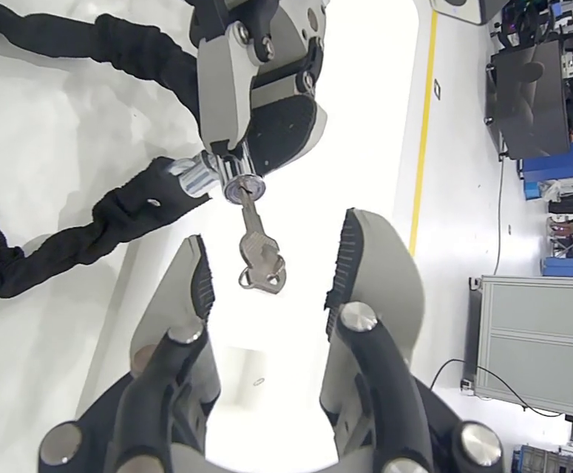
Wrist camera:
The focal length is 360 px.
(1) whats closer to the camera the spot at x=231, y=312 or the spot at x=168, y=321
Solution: the spot at x=168, y=321
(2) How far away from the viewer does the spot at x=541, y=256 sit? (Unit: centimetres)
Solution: approximately 581.9 centimeters
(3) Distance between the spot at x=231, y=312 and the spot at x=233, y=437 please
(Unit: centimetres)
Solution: approximately 9.8 centimeters
